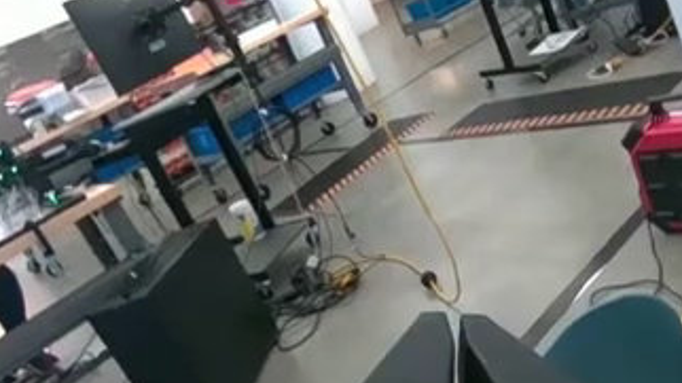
depth order the point at column 505, row 293 vs the point at column 83, row 1 - farther:
The point at column 83, row 1.
d(the point at column 505, row 293, the point at column 445, row 3):
4.02 m.
Euclidean distance the point at column 649, row 261 to the point at column 488, row 9:
2.79 m.
closest between the point at column 649, row 261 and the point at column 445, row 3:
The point at column 649, row 261.
